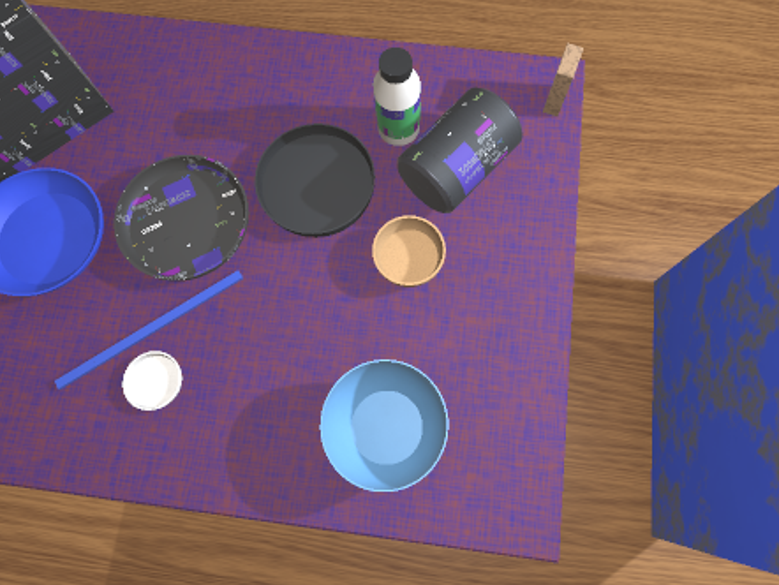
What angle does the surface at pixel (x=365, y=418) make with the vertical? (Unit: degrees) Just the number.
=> 90
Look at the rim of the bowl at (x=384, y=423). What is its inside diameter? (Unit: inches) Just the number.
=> 4.2
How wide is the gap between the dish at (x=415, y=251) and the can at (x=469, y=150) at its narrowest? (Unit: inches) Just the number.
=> 0.7
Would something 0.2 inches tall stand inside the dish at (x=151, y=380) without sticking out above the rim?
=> Yes.
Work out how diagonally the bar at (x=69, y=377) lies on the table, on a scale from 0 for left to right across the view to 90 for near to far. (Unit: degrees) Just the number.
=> 33
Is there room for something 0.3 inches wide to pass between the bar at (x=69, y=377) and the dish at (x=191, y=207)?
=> Yes.
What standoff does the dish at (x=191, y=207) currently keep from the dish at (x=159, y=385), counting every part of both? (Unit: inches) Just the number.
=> 2.7
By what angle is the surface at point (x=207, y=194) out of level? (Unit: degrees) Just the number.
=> 0
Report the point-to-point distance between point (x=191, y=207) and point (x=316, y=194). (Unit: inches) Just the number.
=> 5.0
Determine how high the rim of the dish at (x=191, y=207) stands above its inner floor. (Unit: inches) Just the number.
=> 0.7
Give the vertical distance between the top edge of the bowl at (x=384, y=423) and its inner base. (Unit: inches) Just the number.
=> 2.0
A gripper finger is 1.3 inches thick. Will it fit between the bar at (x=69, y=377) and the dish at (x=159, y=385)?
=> No.
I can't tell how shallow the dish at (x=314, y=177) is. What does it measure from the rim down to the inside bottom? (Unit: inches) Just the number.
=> 0.6
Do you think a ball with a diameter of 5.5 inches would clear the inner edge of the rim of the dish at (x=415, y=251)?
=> No.
